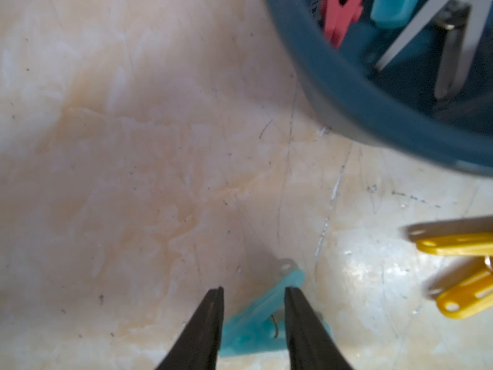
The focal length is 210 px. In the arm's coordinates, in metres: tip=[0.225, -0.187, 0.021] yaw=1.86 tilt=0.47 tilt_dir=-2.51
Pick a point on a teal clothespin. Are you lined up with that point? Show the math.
Teal clothespin: pixel (254, 327)
Going straight down, the gripper lands at: (257, 282)
Gap right in the picture ≈ -0.001 m
Gap up in the picture ≈ -0.023 m
Picture right, in the arm's axes = (cos(yaw), sin(yaw)) = (cos(1.86), sin(1.86)) = (-0.285, 0.958)
Picture up, in the arm's axes = (-sin(yaw), cos(yaw)) = (-0.958, -0.285)
Move = gap right × picture right + gap up × picture up = -0.001 × (-0.285, 0.958) + (-0.023) × (-0.958, -0.285) = (0.022, 0.006) m
Goal = tip + move = (0.225, -0.187) + (0.022, 0.006) = (0.247, -0.181) m
Length of the move = √(0.022² + 0.006²) = 0.023 m
Lined up (within 0.02 m)? 0.023 ≥ 0.02, so no
